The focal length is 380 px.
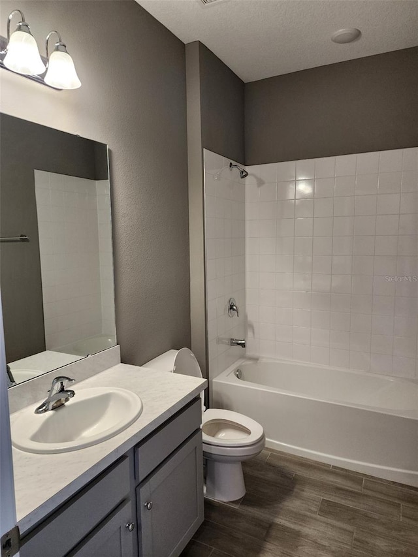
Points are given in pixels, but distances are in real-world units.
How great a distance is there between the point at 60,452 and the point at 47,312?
0.65 m

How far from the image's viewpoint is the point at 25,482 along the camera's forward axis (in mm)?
1037

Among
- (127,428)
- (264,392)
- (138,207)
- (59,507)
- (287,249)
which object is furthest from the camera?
(287,249)

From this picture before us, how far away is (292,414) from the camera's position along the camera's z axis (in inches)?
103

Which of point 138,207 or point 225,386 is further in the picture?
point 225,386

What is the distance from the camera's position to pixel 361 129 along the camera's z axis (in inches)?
113

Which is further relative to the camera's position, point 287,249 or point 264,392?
point 287,249

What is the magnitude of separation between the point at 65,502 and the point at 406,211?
276 centimetres

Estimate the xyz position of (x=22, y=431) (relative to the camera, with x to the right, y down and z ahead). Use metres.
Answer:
(-0.65, 0.53, 1.31)

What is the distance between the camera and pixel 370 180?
2.86 metres

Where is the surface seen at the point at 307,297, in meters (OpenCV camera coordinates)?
(0.83, 0.16, 3.16)

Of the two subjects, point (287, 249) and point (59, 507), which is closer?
point (59, 507)

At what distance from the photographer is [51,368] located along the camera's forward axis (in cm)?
164

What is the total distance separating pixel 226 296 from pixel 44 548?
7.20 ft

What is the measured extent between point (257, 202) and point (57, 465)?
264cm

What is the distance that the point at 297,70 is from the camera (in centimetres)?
302

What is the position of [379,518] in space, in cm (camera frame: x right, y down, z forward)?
(91, 128, 202)

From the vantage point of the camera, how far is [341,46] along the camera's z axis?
2639 mm

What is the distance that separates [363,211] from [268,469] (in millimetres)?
1980

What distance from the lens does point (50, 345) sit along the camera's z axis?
5.41 ft

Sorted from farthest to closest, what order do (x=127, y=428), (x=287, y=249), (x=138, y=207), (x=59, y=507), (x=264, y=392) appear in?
(x=287, y=249)
(x=264, y=392)
(x=138, y=207)
(x=127, y=428)
(x=59, y=507)

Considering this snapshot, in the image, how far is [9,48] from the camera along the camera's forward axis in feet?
4.43

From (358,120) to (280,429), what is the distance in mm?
2374
